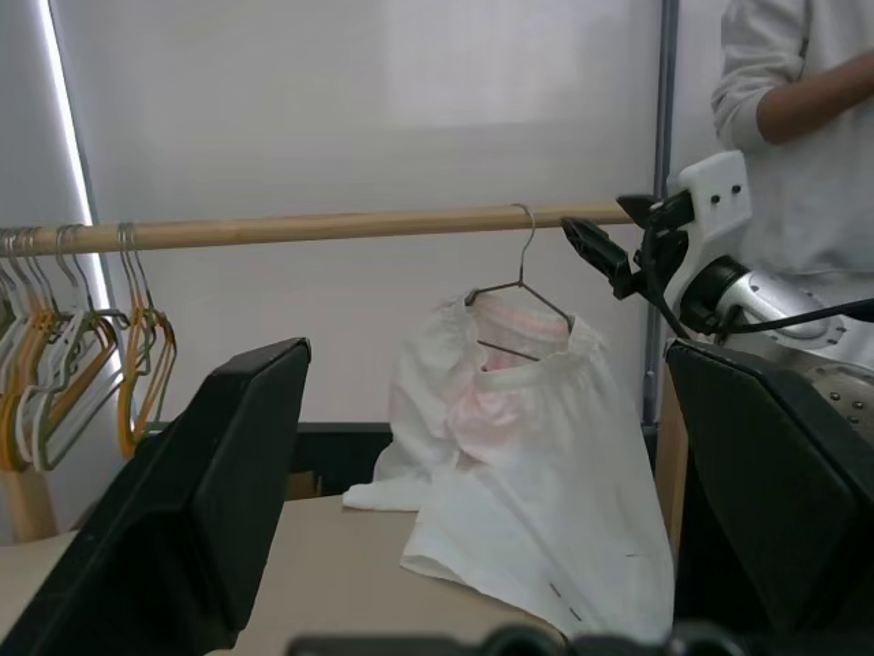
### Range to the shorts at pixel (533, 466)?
About 60.2 centimetres

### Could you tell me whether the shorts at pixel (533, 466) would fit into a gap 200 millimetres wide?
No

